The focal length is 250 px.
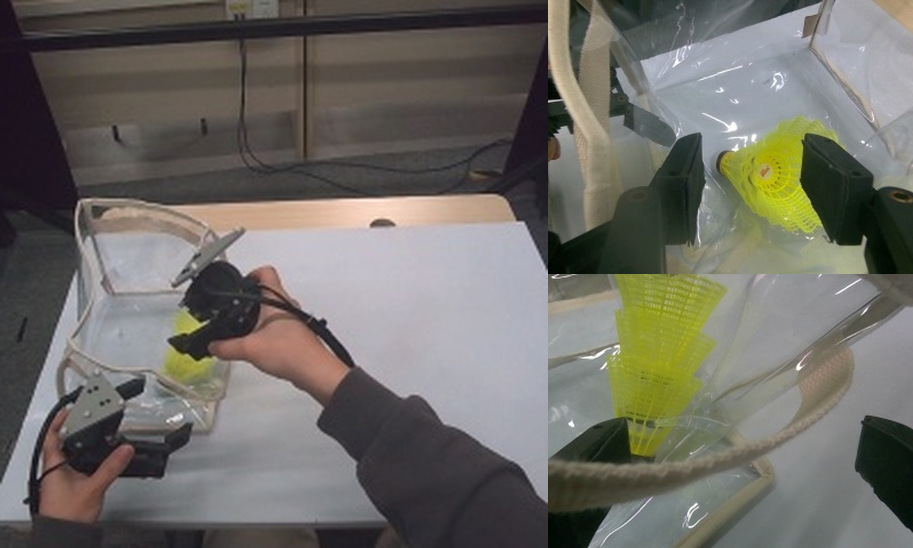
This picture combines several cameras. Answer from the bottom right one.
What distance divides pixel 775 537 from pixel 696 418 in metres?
0.106

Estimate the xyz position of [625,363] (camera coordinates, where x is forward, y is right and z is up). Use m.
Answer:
(0.134, -0.059, 0.026)

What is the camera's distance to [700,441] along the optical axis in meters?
0.195

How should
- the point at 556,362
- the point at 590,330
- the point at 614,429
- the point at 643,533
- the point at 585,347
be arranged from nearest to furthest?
the point at 614,429 → the point at 643,533 → the point at 556,362 → the point at 585,347 → the point at 590,330

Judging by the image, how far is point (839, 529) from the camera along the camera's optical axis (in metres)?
0.156

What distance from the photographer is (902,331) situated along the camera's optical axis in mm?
343

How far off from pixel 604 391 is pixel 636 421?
11.2cm

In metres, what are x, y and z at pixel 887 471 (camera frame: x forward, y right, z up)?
(0.077, 0.047, -0.018)

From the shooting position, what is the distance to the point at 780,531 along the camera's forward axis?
0.153 metres

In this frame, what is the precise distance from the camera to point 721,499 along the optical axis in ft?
0.525

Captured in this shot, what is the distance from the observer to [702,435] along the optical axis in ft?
0.653

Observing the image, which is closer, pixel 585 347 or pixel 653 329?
pixel 653 329

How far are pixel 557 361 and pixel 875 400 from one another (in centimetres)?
32.9

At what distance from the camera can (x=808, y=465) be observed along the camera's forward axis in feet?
0.615

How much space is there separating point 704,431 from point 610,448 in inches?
5.11

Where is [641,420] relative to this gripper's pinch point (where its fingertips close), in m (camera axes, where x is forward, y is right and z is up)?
(0.031, -0.057, 0.002)

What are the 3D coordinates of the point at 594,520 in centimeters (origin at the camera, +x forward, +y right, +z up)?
(6.7, -3.8, -3.1)

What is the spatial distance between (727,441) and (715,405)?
0.041 meters

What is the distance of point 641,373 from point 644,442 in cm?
4.3

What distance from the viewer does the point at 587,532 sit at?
63 millimetres

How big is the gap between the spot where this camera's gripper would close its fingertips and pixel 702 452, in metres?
0.081

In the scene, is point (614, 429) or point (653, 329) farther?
point (653, 329)

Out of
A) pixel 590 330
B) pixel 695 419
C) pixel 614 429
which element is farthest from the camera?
pixel 590 330

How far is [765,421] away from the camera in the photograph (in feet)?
0.708

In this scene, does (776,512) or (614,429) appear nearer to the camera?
(614,429)

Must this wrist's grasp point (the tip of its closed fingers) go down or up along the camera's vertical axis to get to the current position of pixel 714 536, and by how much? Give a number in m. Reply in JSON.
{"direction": "down", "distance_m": 0.066}

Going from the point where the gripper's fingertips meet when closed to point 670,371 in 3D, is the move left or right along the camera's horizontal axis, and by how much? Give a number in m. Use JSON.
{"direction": "left", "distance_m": 0.040}
